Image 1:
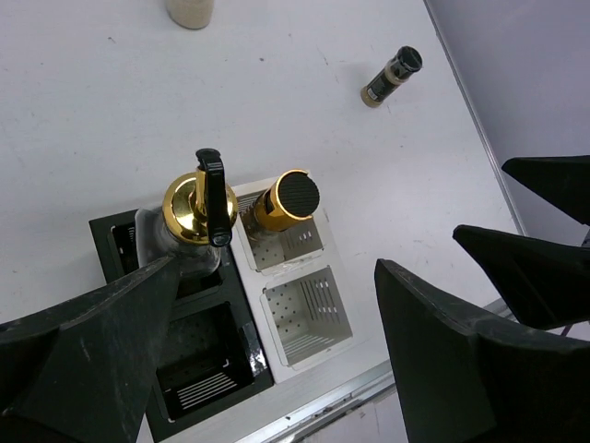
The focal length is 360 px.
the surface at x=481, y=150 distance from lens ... 68.1 cm
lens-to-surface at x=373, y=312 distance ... 52.6 cm
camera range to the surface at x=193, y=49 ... 51.0 cm
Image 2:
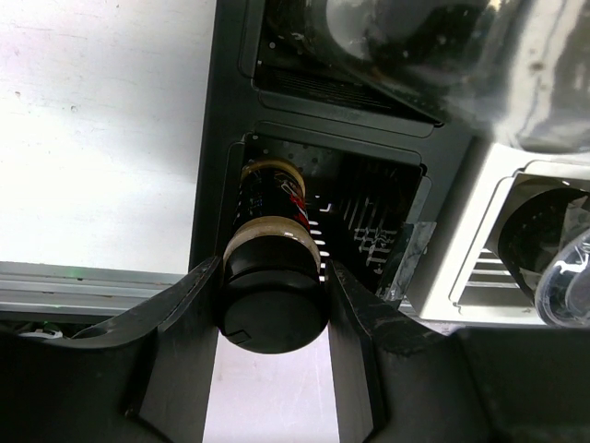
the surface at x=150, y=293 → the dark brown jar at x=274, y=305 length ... 25.5 cm
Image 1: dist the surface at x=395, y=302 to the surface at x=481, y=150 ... 67.1 cm
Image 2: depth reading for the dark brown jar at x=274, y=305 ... 12.0 cm
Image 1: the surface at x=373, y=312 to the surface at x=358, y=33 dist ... 47.3 cm
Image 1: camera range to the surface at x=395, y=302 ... 12.2 cm
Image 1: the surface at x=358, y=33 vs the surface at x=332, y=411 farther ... the surface at x=358, y=33
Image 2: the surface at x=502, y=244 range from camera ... 17.9 cm
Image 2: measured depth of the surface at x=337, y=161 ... 25.8 cm
